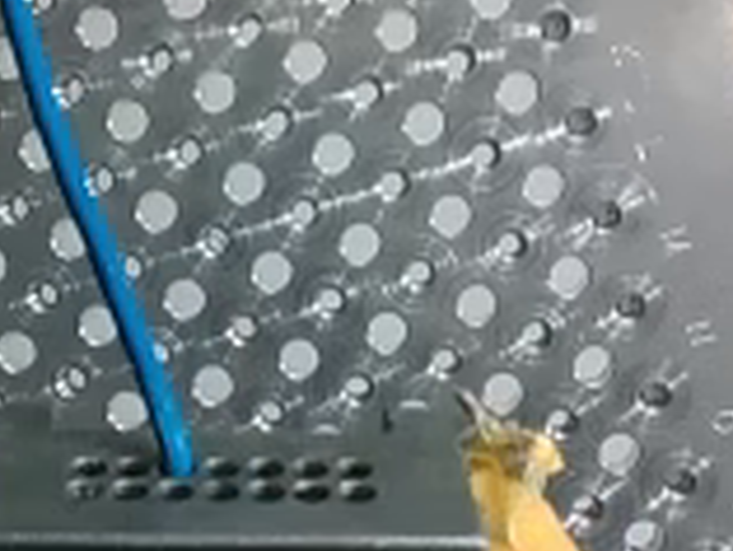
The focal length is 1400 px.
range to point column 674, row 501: 13.1 in.
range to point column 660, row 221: 12.9 in.
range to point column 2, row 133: 12.2 in.
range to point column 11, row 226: 12.3 in.
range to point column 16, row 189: 12.3 in.
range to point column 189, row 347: 13.0 in.
